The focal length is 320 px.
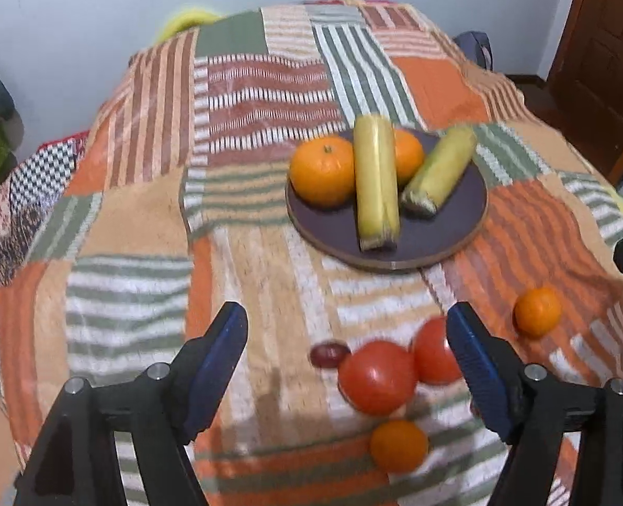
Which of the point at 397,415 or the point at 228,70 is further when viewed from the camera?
the point at 228,70

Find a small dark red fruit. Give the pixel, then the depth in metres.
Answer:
(329, 354), 0.202 metres

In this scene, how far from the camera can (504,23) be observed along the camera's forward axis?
3.893 feet

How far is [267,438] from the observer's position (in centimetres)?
18.3

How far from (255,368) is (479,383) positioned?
0.166 meters

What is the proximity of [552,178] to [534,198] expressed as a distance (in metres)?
0.055

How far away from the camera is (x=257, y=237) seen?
0.268m

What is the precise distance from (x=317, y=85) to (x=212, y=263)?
289mm

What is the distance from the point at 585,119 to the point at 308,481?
2.236 metres

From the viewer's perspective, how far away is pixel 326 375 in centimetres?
20.8

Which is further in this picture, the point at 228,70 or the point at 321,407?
the point at 228,70

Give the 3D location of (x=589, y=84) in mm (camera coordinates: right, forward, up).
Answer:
(1643, 1174, 976)

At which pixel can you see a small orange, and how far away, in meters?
(398, 445), 0.149 meters

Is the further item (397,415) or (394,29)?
(394,29)

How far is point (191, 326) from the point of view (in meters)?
0.229

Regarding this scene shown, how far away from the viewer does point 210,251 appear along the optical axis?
0.278 meters

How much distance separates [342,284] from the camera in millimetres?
240

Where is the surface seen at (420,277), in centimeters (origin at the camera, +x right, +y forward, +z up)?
(8.6, 24.5, -2.0)

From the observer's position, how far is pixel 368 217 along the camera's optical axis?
0.241 meters
